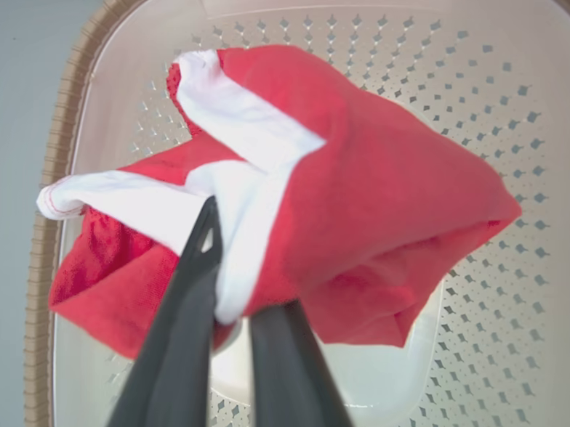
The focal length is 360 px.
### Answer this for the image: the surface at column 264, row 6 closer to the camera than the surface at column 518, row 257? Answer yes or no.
Yes

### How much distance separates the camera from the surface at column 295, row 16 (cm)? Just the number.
18.8

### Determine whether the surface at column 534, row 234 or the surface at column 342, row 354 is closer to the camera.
surface at column 534, row 234

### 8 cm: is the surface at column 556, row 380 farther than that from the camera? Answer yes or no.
Yes

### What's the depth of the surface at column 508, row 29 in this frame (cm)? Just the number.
17.8

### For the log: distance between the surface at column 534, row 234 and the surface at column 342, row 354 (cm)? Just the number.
15.2

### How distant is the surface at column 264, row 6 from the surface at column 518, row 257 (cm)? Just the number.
19.8

